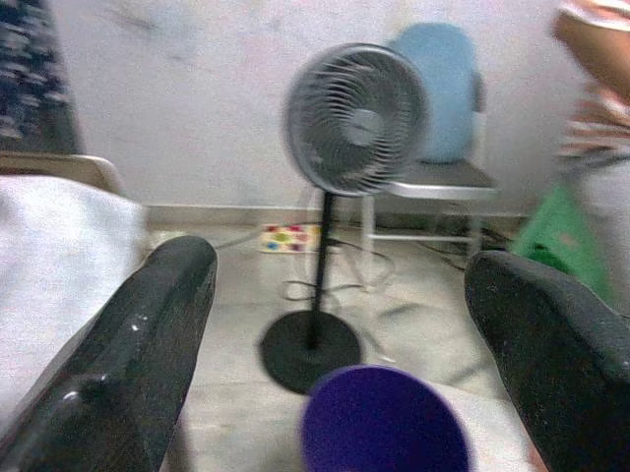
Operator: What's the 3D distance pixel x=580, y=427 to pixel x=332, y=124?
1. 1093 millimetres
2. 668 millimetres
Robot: 2
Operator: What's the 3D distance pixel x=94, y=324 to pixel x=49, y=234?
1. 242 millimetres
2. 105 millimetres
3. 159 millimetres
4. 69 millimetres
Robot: 1
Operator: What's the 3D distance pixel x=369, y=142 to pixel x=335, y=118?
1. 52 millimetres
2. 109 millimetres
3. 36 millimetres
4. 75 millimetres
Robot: 4
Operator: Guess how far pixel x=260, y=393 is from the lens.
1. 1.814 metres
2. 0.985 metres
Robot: 2
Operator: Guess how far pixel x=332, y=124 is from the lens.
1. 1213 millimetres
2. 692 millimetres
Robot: 2
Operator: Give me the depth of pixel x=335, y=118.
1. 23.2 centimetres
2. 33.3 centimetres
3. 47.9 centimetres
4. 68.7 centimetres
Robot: 4
